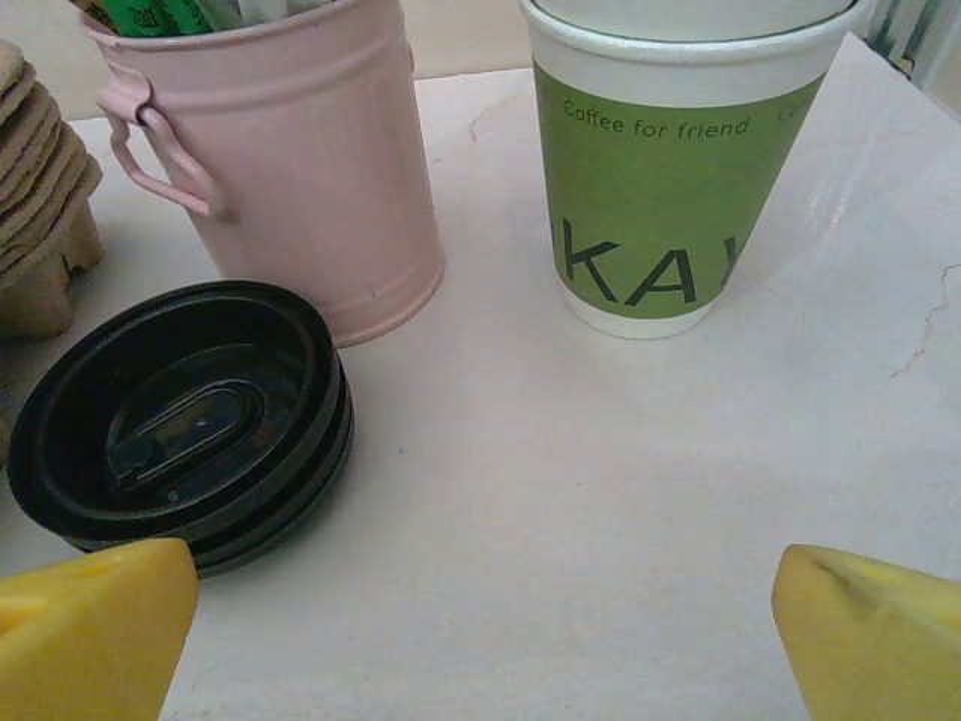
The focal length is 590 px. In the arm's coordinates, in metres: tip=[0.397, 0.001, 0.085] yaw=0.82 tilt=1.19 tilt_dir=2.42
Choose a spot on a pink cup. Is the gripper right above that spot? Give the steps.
Pink cup: at (287, 167)
Going straight down, the gripper lands at: (506, 684)
Offset right in the image: about -0.057 m
Offset up in the image: about 0.117 m
Image right, in the arm's axes = (cos(yaw), sin(yaw)) = (cos(0.82), sin(0.82)) = (0.682, 0.731)
Image up, in the arm's axes = (-sin(yaw), cos(yaw)) = (-0.731, 0.682)
Move = offset right * image right + offset up * image up = -0.057 * (0.682, 0.731) + 0.117 * (-0.731, 0.682) = (-0.124, 0.038) m
New position = tip + move = (0.397, 0.001) + (-0.124, 0.038) = (0.273, 0.039) m
Distance to move = sqrt((-0.124)^2 + 0.038^2) = 0.130 m
Lined up (within 0.02 m)? 0.130 >= 0.02, so no
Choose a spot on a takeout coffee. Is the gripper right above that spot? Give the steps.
Takeout coffee: at (676, 181)
Going straight down, the gripper lands at: (506, 684)
Offset right in the image: about 0.052 m
Offset up in the image: about 0.105 m
Image right, in the arm's axes = (cos(yaw), sin(yaw)) = (cos(0.82), sin(0.82)) = (0.682, 0.731)
Image up, in the arm's axes = (-sin(yaw), cos(yaw)) = (-0.731, 0.682)
Move = offset right * image right + offset up * image up = 0.052 * (0.682, 0.731) + 0.105 * (-0.731, 0.682) = (-0.041, 0.110) m
New position = tip + move = (0.397, 0.001) + (-0.041, 0.110) = (0.356, 0.111) m
Distance to move = sqrt((-0.041)^2 + 0.110^2) = 0.117 m
Lined up (within 0.02 m)? 0.117 >= 0.02, so no
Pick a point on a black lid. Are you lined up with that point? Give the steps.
Black lid: at (182, 422)
Going straight down, the gripper lands at: (506, 684)
Offset right in the image: about -0.097 m
Offset up in the image: about 0.068 m
Image right, in the arm's axes = (cos(yaw), sin(yaw)) = (cos(0.82), sin(0.82)) = (0.682, 0.731)
Image up, in the arm's axes = (-sin(yaw), cos(yaw)) = (-0.731, 0.682)
Move = offset right * image right + offset up * image up = -0.097 * (0.682, 0.731) + 0.068 * (-0.731, 0.682) = (-0.116, -0.025) m
New position = tip + move = (0.397, 0.001) + (-0.116, -0.025) = (0.281, -0.024) m
Distance to move = sqrt((-0.116)^2 + (-0.025)^2) = 0.119 m
Lined up (within 0.02 m)? 0.119 >= 0.02, so no
